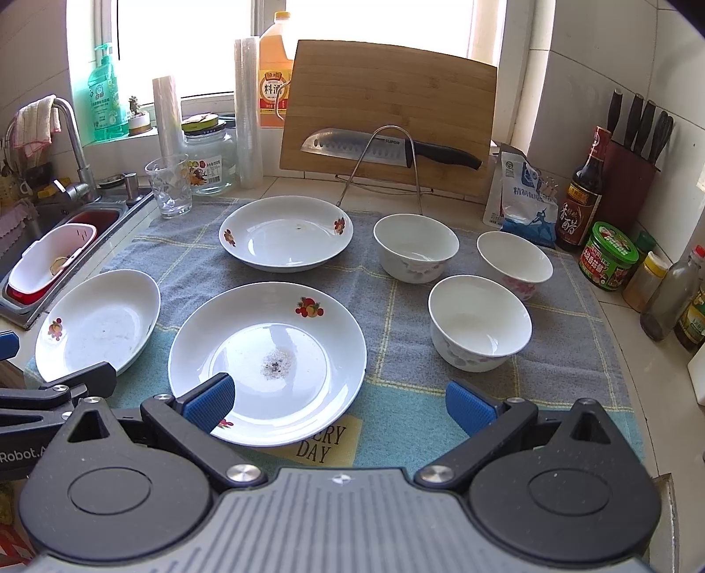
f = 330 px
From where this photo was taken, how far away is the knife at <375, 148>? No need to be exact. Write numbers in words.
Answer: Forty-nine centimetres.
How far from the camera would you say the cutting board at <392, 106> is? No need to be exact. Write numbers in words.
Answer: Forty-seven centimetres.
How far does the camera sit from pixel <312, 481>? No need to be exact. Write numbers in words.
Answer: Five centimetres.
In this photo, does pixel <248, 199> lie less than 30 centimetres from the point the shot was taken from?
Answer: Nope.
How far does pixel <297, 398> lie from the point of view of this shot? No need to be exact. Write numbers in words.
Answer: Twenty-eight centimetres.
